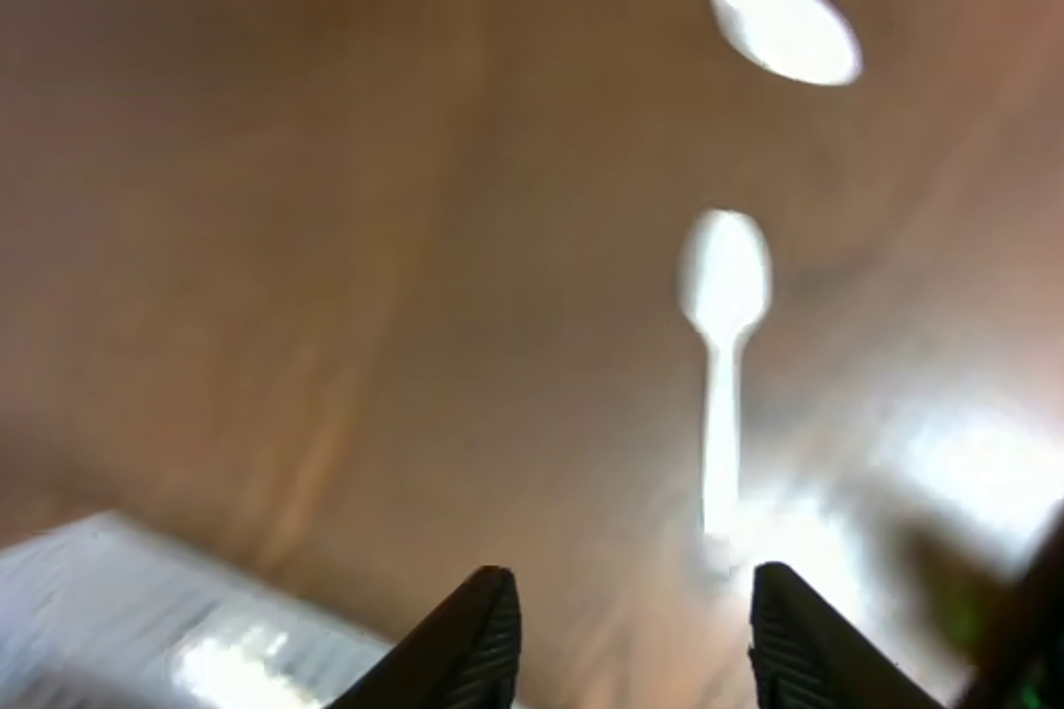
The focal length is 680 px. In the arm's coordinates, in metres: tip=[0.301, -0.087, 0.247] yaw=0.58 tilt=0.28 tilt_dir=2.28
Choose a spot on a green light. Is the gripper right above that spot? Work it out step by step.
Green light: at (1040, 689)
Spot straight below the gripper: (645, 361)
Gap right in the picture ≈ 0.212 m
Gap up in the picture ≈ -0.170 m
Picture right, in the arm's axes = (cos(yaw), sin(yaw)) = (cos(0.58), sin(0.58)) = (0.836, 0.548)
Picture up, in the arm's axes = (-sin(yaw), cos(yaw)) = (-0.548, 0.836)
Move = gap right × picture right + gap up × picture up = 0.212 × (0.836, 0.548) + (-0.170) × (-0.548, 0.836) = (0.270, -0.026) m
Target = tip + move = (0.301, -0.087) + (0.270, -0.026) = (0.571, -0.113) m
Distance to move = √(0.270² + (-0.026)²) = 0.271 m
Lined up (within 0.02 m)? 0.271 ≥ 0.02, so no
